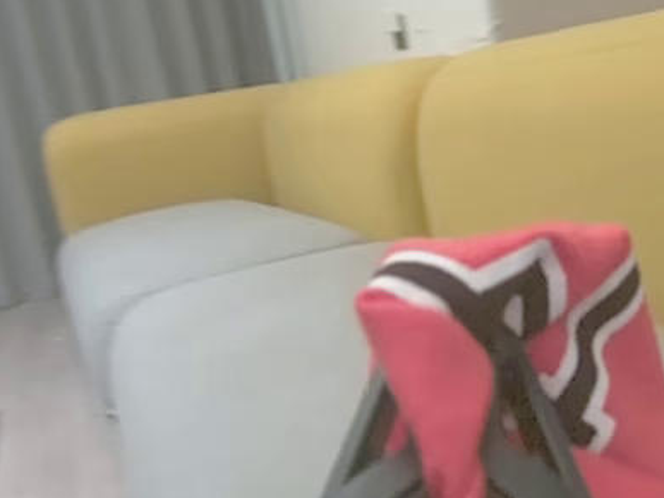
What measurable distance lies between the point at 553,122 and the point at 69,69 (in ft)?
8.846

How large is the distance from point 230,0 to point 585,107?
9.123ft

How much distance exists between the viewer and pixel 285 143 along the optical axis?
2.467 metres

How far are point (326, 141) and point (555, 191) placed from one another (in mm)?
982

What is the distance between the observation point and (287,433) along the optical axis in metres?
0.752

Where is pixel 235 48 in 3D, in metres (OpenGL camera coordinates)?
(-0.383, 0.826, -3.611)

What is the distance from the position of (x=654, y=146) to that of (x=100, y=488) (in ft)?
3.852

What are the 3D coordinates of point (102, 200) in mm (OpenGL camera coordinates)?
(-700, 148, -2740)

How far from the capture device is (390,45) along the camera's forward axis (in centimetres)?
239.4

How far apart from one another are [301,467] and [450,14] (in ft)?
5.077

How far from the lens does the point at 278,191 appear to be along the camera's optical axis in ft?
8.667

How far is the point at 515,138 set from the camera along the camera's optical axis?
4.003ft

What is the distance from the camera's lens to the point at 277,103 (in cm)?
258.1

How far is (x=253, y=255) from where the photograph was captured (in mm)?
1577

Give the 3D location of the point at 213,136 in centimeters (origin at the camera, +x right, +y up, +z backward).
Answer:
(-36.0, 35.0, -273.6)

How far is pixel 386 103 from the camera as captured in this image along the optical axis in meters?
1.695

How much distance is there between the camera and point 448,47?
2.050 m
